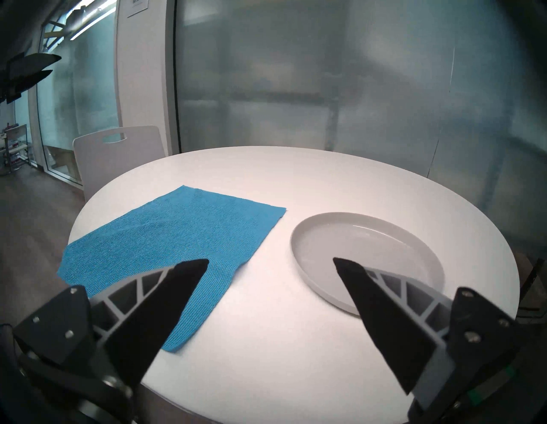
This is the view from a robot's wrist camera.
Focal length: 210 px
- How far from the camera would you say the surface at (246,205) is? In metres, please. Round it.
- 0.37m
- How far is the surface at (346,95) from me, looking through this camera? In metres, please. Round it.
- 0.84m
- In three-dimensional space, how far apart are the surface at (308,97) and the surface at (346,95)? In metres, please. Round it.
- 0.17m
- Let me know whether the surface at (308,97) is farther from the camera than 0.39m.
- yes
